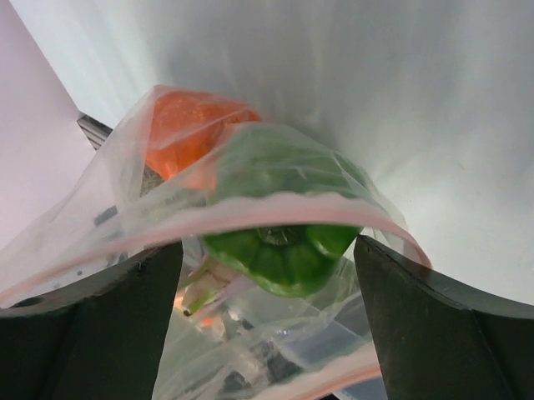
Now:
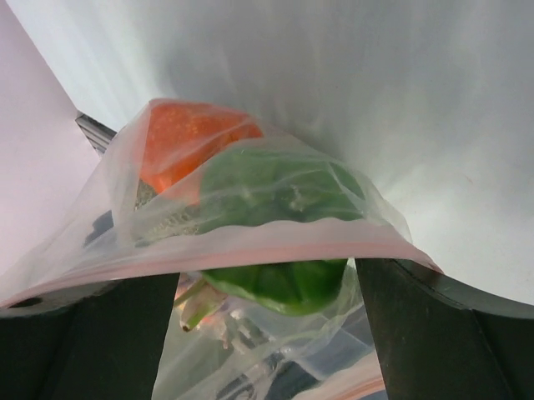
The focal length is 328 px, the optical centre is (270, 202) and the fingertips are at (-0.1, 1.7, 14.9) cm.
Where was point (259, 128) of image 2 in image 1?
[259, 115]
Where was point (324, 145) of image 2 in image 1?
[321, 136]
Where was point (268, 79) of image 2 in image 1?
[267, 71]
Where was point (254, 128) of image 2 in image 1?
[254, 114]
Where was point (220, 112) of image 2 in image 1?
[223, 101]
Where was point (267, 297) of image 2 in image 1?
[262, 276]
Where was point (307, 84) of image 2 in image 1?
[306, 76]
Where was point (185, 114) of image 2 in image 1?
[191, 101]
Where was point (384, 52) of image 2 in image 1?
[381, 45]
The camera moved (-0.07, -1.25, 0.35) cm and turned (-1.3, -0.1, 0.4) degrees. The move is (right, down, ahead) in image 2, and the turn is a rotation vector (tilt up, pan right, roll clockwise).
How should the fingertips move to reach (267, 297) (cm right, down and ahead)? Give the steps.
In image 1: (262, 276)
Lens distortion: small
Without the rotation = (262, 276) rotated by (1.3, 0.1, -0.4) degrees = (263, 268)
Parallax in y = 268 - 297 = -29 px
Pixels from centre = 268 - 202 = 66 px
Depth = (focal length * move down - pixels from centre * move ahead) / parallax = (328 * (-1.25) - 66 * 0.35) / (-29) = (-410 - 23.1) / (-29) = -433.1 / (-29) = 14.9 cm
Right of the camera = (x - centre x) * depth / focal length = (267 - 270) * 14.9 / 328 = -0.1 cm
Down from the camera = (y - centre y) * depth / focal length = (297 - 202) * 14.9 / 328 = 4.3 cm
From the fingertips = (right, down, depth) - fingertips = (-0.1, 4.3, 14.9) - (-0.1, 1.7, 14.9) = (0.0, 2.6, 0.0) cm
Between the fingers? maybe
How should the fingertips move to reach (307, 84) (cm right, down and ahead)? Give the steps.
In image 1: (306, 76)
Lens distortion: small
Without the rotation = (306, 76) rotated by (1.3, 0.1, -0.4) degrees = (306, 67)
Parallax in y = 67 - 84 = -17 px
Pixels from centre = 67 - 202 = -135 px
Depth = (focal length * move down - pixels from centre * move ahead) / parallax = (328 * (-1.25) - (-135) * 0.35) / (-17) = (-410 - (-47.25)) / (-17) = -362.75 / (-17) = 21.3 cm
Right of the camera = (x - centre x) * depth / focal length = (307 - 270) * 21.3 / 328 = 2.4 cm
Down from the camera = (y - centre y) * depth / focal length = (84 - 202) * 21.3 / 328 = -7.7 cm
From the fingertips = (right, down, depth) - fingertips = (2.4, -7.7, 21.3) - (-0.1, 1.7, 14.9) = (2.5, -9.4, 6.4) cm
Between the fingers? no
